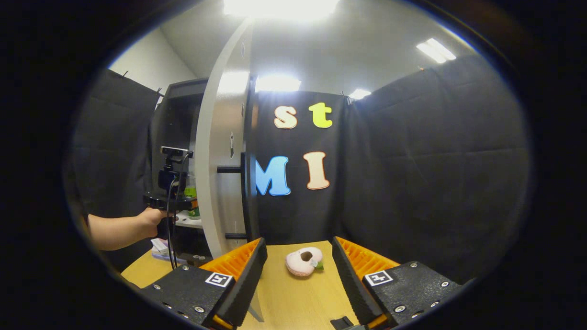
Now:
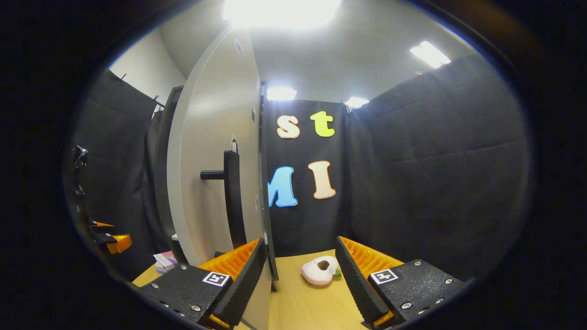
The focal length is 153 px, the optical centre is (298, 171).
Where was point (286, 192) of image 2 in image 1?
[279, 181]
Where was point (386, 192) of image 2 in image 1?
[379, 187]
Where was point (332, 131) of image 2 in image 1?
[330, 122]
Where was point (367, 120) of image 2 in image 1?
[366, 113]
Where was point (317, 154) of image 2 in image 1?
[313, 145]
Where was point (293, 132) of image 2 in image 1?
[290, 122]
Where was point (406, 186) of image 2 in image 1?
[400, 182]
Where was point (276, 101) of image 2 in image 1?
[276, 92]
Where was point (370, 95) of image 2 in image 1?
[371, 87]
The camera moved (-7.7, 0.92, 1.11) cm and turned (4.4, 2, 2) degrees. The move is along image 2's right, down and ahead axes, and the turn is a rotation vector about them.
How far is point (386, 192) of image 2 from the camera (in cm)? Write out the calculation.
Match in image 1: (379, 187)
Lens distortion: too large to triangulate
Depth by eye ≈ 84.4 cm
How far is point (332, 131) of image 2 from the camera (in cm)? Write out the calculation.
Match in image 1: (330, 122)
Lens distortion: too large to triangulate
Depth by eye ≈ 125.4 cm
